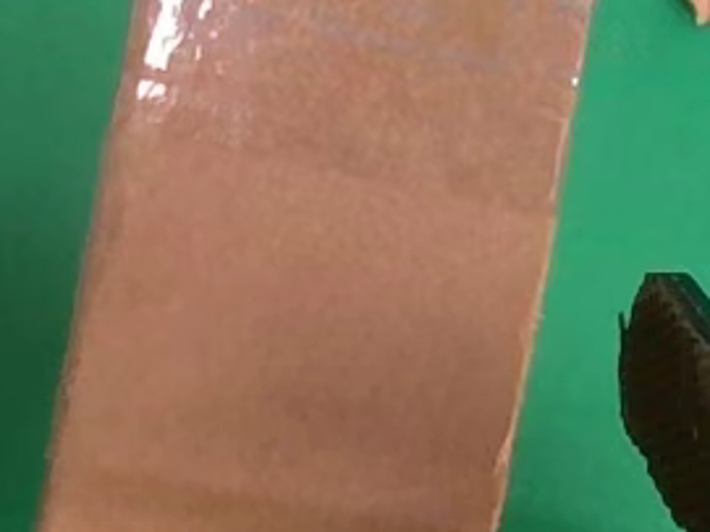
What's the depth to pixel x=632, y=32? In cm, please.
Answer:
35 centimeters.
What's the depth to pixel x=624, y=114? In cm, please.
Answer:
35 centimeters.
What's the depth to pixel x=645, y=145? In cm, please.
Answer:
35 centimeters.
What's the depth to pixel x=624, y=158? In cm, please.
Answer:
35 centimeters.
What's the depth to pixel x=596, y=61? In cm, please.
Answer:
34 centimeters.
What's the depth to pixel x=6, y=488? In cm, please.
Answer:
34 centimeters.
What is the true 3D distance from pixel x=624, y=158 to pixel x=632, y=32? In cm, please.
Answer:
4 centimeters.
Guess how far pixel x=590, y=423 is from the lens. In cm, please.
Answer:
34 centimeters.
